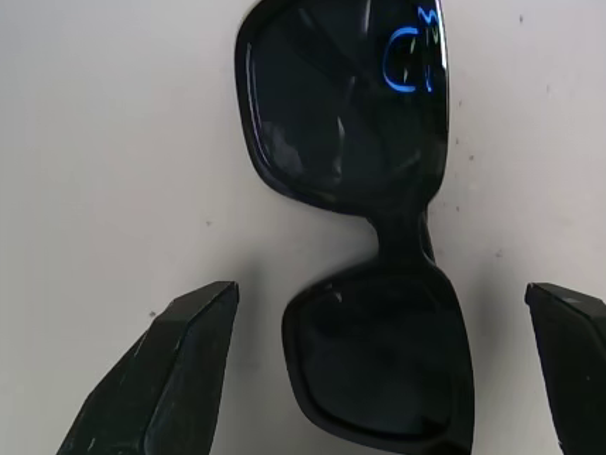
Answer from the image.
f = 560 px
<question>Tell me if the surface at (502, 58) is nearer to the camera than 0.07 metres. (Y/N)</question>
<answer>N</answer>
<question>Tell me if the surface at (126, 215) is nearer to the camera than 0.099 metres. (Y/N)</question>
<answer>N</answer>
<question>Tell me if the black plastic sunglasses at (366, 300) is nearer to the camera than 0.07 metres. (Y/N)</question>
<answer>N</answer>
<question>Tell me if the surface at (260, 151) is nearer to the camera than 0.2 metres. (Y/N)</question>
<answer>Y</answer>
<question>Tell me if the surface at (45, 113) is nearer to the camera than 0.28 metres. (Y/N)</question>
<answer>Y</answer>
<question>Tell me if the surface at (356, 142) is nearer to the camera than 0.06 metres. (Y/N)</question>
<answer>N</answer>
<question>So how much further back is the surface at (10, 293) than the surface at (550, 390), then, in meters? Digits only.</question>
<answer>0.043</answer>
